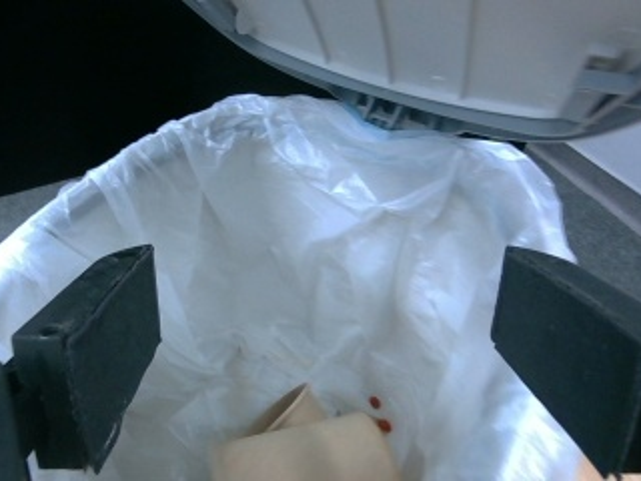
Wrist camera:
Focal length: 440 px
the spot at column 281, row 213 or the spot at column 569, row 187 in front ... the spot at column 281, row 213
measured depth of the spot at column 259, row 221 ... 25.9 centimeters
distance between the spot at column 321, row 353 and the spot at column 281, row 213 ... 10.7 centimeters
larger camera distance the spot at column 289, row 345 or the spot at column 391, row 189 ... the spot at column 289, row 345
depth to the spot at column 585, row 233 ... 139.3 centimeters
